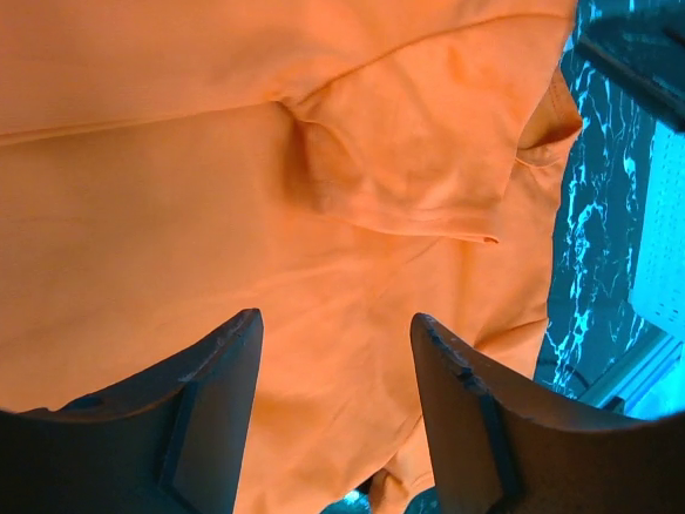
What depth does the camera see pixel (488,372) at?
A. 9.4 centimeters
B. 6.1 centimeters

A. 9.4 centimeters

Judging by depth only, is pixel (102,292) nearer to the viewer than pixel (515,110)?
A. No
B. Yes

B. Yes

what depth is pixel (169,501) at
A. 4.8 centimeters
B. 7.1 centimeters

B. 7.1 centimeters

Which lies at a shorter distance from the camera: pixel (318,350) or pixel (554,143)?
A. pixel (318,350)
B. pixel (554,143)

A. pixel (318,350)

What's the depth to pixel (173,487)?
A. 7.2 centimeters
B. 4.4 centimeters

A. 7.2 centimeters

